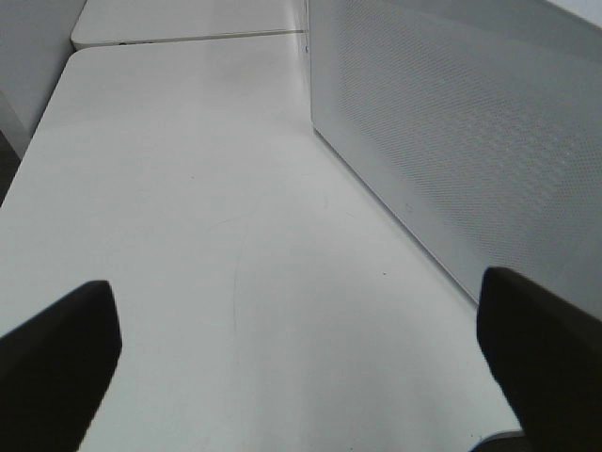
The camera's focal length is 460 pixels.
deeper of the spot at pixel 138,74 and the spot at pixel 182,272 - The spot at pixel 138,74
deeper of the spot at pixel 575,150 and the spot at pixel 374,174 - The spot at pixel 374,174
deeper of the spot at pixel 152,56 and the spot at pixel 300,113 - The spot at pixel 152,56
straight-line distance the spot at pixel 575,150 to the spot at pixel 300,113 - 37.2 cm
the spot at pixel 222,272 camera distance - 43.5 cm
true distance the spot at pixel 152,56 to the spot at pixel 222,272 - 39.6 cm
